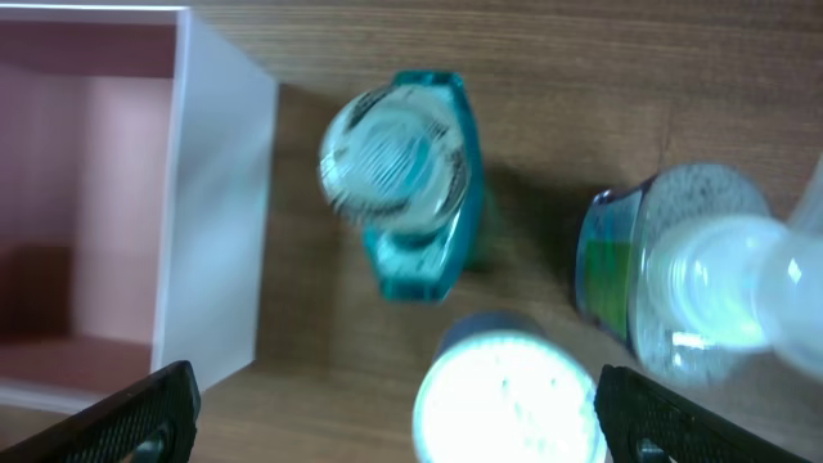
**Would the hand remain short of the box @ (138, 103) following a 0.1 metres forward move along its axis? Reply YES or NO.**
YES

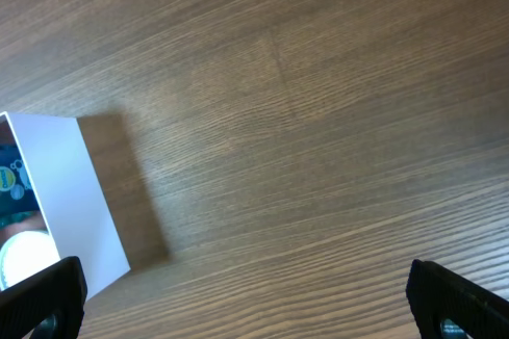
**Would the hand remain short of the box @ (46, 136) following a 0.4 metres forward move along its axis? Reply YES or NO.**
NO

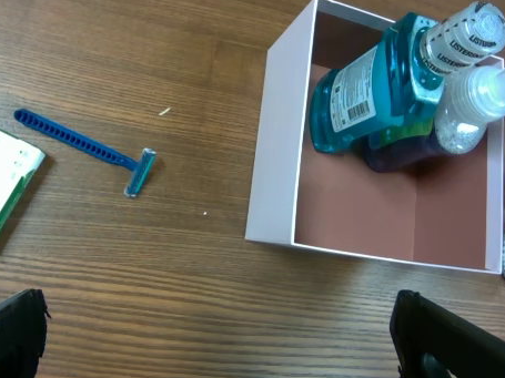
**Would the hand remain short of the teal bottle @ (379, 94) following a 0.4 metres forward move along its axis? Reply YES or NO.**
NO

